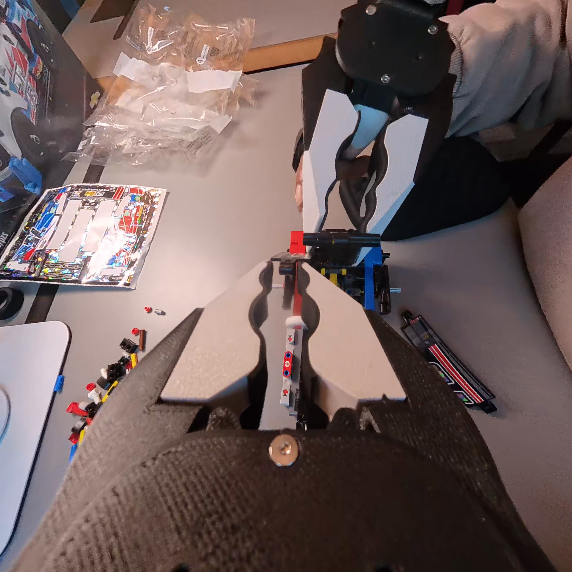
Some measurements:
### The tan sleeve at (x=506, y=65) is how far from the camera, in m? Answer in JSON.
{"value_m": 0.223}

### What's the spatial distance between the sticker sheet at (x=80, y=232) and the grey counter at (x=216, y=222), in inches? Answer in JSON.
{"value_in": 7.4}

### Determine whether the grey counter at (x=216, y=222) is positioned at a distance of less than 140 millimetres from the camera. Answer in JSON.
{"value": false}

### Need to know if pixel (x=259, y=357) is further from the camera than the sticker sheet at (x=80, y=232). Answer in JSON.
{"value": false}

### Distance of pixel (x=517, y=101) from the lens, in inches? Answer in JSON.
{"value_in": 9.9}

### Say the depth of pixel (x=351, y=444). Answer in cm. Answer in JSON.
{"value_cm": 5.1}

